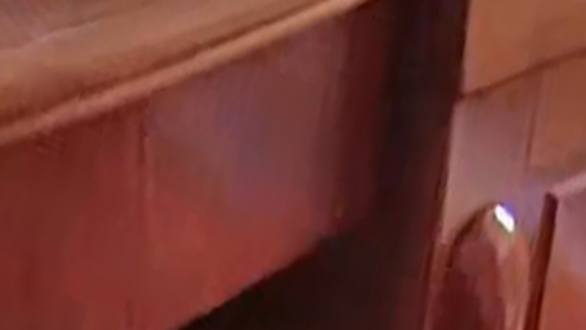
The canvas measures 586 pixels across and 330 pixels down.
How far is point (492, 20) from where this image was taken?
2.019 ft

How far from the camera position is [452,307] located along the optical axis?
27.42 inches

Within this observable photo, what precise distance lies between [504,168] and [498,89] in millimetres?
60

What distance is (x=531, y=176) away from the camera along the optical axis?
693mm

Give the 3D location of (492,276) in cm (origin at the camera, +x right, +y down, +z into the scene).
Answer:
(9.4, 5.3, 69.2)

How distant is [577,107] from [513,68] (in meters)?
0.062

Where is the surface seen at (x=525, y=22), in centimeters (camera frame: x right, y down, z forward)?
(10.0, -6.1, 62.6)

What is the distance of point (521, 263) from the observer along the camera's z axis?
0.698 metres

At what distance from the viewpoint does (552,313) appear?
3.254 ft

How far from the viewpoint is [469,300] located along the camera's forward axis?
699 mm

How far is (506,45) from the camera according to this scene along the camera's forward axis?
62.7 cm

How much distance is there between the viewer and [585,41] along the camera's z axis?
653mm

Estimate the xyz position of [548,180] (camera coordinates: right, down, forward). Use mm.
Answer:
(123, 7, 701)

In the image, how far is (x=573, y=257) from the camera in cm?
96.2
